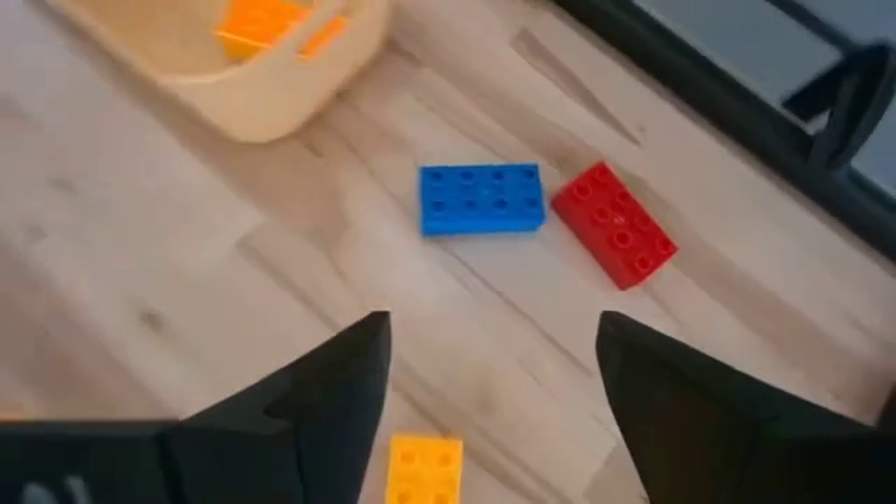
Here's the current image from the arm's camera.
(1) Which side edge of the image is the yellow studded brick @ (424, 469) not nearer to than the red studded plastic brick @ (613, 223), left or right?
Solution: right
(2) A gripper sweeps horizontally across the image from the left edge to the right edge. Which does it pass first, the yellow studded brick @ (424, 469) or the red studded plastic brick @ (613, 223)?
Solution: the yellow studded brick
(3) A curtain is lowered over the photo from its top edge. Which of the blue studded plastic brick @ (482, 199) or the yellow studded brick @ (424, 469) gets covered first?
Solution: the blue studded plastic brick
